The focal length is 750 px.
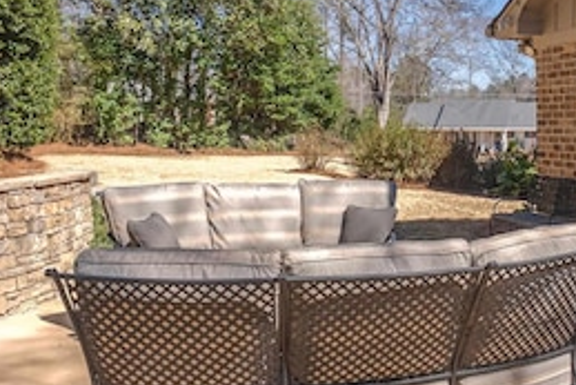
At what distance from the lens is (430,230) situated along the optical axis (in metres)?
9.22

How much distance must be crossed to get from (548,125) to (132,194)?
4107 millimetres

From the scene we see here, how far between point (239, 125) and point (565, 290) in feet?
49.3

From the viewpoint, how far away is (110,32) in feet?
53.2

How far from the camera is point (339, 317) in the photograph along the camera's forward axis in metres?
2.58

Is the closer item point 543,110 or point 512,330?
point 512,330

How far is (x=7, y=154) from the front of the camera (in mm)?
8362

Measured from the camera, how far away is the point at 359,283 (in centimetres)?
251

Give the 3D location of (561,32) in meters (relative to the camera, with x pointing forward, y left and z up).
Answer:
(6.76, -2.63, 1.54)

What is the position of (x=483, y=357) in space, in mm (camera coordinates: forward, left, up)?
(2840, -755, -629)

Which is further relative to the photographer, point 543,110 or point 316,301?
point 543,110

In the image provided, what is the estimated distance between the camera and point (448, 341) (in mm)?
2727

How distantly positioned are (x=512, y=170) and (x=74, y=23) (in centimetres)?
997

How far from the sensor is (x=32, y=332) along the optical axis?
5428 mm

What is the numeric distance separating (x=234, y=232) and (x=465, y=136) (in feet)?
30.6

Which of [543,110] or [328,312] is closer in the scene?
[328,312]

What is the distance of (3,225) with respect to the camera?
580 cm

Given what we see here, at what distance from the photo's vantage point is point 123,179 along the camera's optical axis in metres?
11.6

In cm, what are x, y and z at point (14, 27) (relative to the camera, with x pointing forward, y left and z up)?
(744, 249, 157)

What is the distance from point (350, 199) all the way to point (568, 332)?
2996 mm

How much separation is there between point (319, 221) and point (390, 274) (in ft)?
10.8
